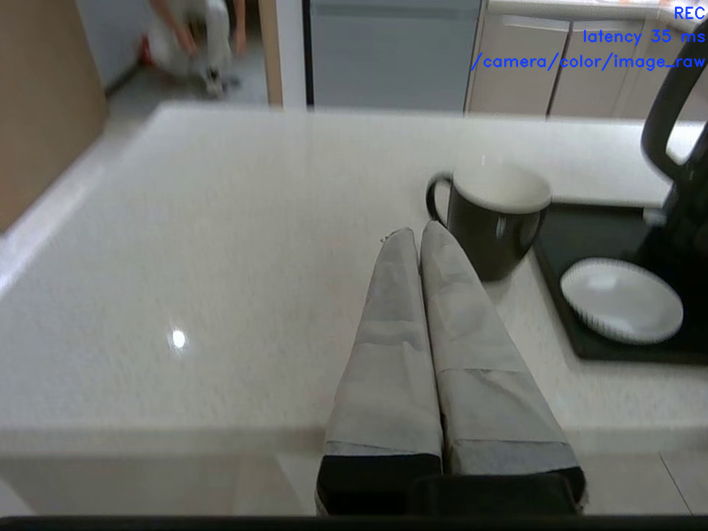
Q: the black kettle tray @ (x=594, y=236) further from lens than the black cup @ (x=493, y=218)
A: Yes.
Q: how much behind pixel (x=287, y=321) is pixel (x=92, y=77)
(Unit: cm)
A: Approx. 215.3 cm.
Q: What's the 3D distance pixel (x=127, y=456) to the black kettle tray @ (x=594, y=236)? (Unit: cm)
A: Approx. 50.7 cm.
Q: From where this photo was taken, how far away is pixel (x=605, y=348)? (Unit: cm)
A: Approx. 39.8 cm.
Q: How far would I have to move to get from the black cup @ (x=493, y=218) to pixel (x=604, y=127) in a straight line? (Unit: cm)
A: Approx. 49.8 cm.
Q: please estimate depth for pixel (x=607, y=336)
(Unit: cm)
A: Approx. 41.2 cm.
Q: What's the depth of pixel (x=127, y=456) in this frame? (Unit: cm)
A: Approx. 36.6 cm.
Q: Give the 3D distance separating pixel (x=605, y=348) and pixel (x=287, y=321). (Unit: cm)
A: Approx. 27.8 cm.
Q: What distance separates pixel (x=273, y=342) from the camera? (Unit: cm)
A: Approx. 40.9 cm.
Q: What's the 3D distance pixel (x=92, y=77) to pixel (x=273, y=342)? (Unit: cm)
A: Approx. 275.3 cm.
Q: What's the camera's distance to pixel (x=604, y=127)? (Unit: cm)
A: Approx. 76.7 cm.
